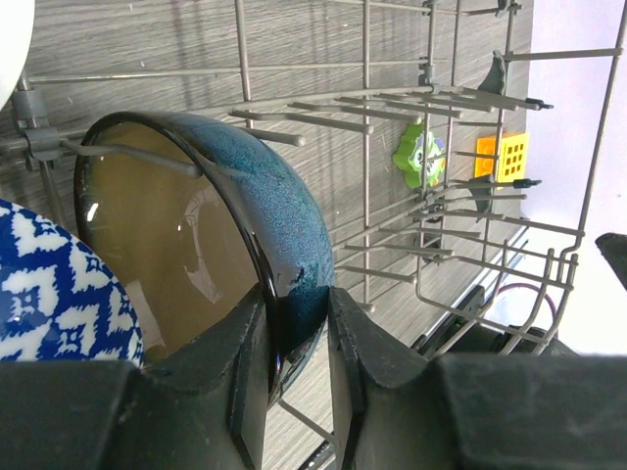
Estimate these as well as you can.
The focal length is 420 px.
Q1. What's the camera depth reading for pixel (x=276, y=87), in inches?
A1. 11 in.

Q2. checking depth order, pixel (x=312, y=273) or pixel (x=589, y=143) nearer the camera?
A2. Pixel (x=312, y=273).

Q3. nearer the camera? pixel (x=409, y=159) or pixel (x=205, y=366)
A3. Pixel (x=205, y=366).

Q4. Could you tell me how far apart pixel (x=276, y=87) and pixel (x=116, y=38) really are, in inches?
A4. 4 in.

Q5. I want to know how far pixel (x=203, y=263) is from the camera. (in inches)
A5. 7 in.

